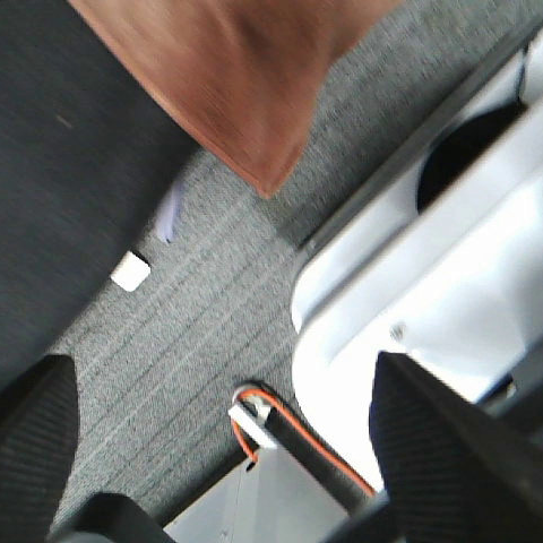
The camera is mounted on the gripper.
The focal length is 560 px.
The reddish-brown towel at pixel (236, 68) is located 14.8cm from the end effector's fingertips.
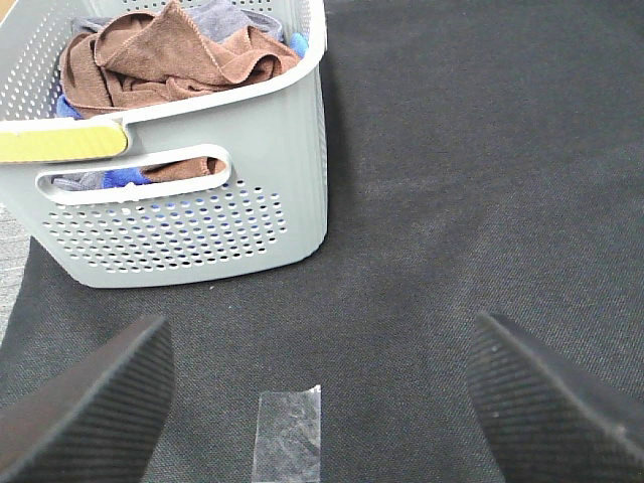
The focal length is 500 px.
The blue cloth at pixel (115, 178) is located 33.8cm from the end effector's fingertips.
